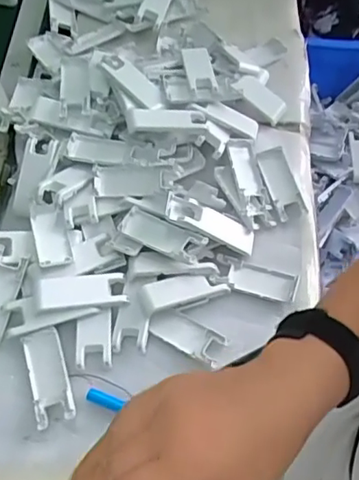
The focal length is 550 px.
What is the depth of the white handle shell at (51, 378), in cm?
59.5
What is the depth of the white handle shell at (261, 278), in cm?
67.6
